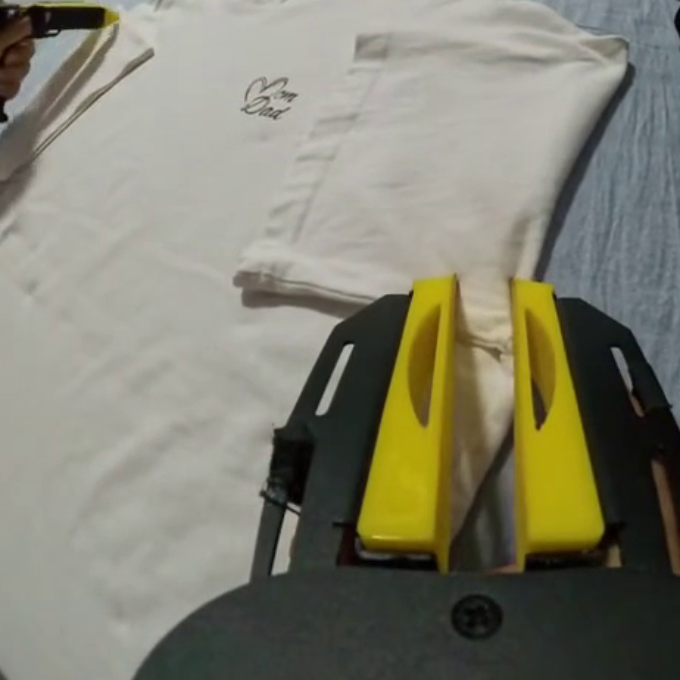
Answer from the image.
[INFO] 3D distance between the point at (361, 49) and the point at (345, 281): 19.3 centimetres
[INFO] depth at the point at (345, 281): 19.5 centimetres
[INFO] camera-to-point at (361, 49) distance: 26.0 centimetres
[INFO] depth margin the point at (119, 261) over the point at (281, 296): 4.7 centimetres
